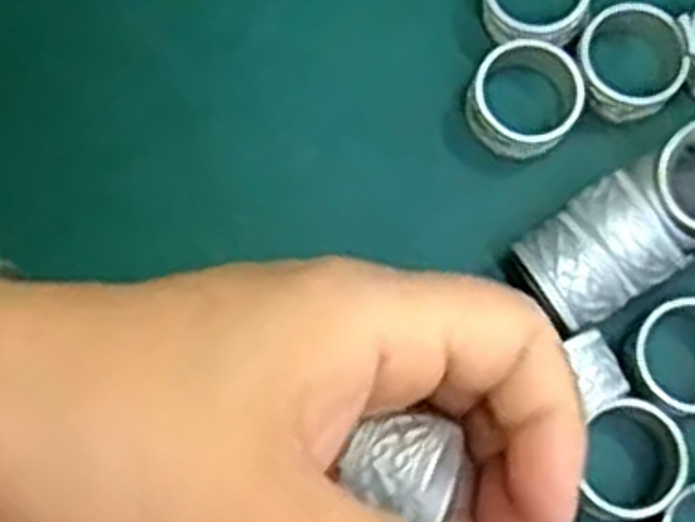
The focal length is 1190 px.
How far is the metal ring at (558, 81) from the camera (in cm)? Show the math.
Endpoints: (464, 98), (586, 98)
Physical size ≈ 3.1 cm
Apparent size = 586 - 464 = 122 px
Distance from the camera = focal length * physical size / apparent size = 1190 * 3.1 / 122 = 30.2 cm
